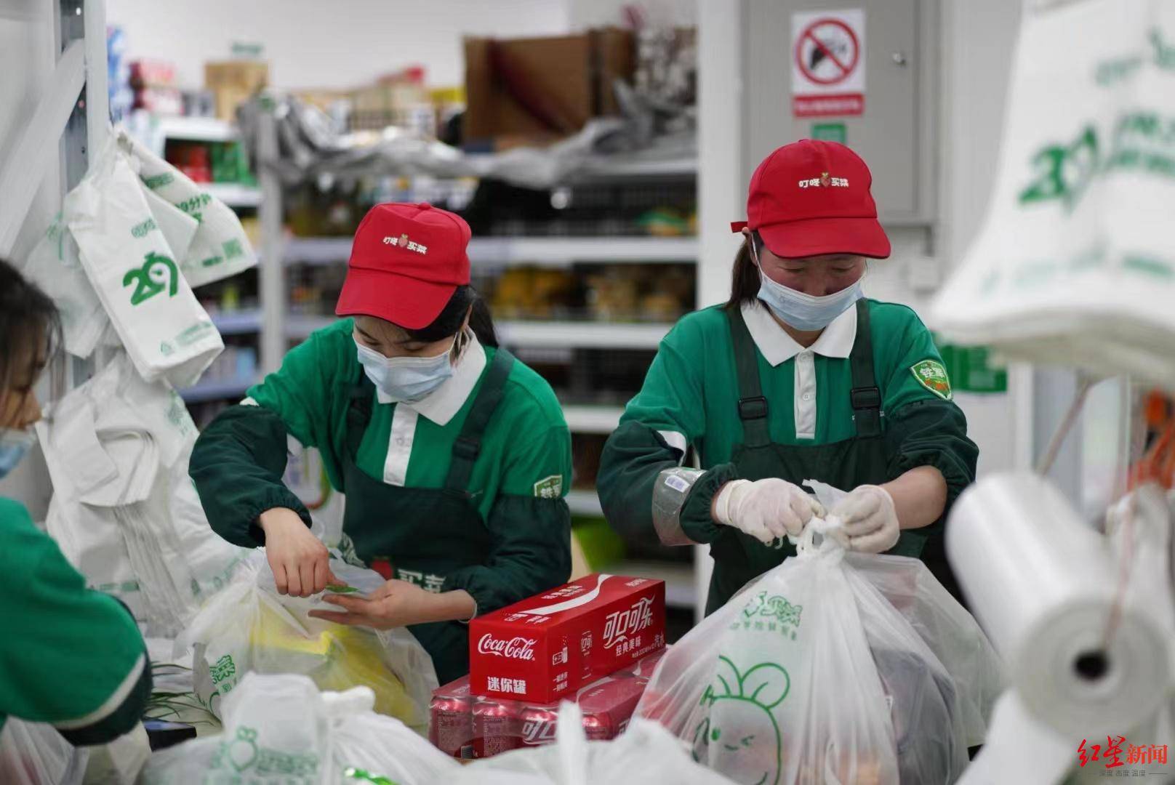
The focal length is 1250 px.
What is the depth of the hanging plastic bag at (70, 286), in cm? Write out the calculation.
Opposite edges: (40, 238), (92, 353)
Real size ≈ 25.7 cm
Size in pixels = √((92 - 40)² + (353 - 238)²) = 126 px
Distance = focal length · real size / size in pixels = 1250 · 25.7 / 126 = 255.0 cm
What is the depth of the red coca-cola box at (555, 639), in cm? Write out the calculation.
Opposite edges: (470, 679), (665, 604)
Real size ≈ 29.0 cm
Size in pixels = √((665 - 470)² + (679 - 604)²) = 209 px
Distance = focal length · real size / size in pixels = 1250 · 29.0 / 209 = 173.4 cm
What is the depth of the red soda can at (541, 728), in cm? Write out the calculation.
Opposite edges: (537, 705), (537, 746)
Real size ≈ 5.5 cm
Size in pixels = 746 - 705 = 41 px
Distance = focal length · real size / size in pixels = 1250 · 5.5 / 41 = 167.7 cm
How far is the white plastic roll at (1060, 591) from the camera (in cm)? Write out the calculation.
Opposite edges: (963, 492), (1146, 721)
Real size ≈ 22.2 cm
Size in pixels = √((1146 - 963)² + (721 - 492)²) = 293 px
Distance = focal length · real size / size in pixels = 1250 · 22.2 / 293 = 94.7 cm
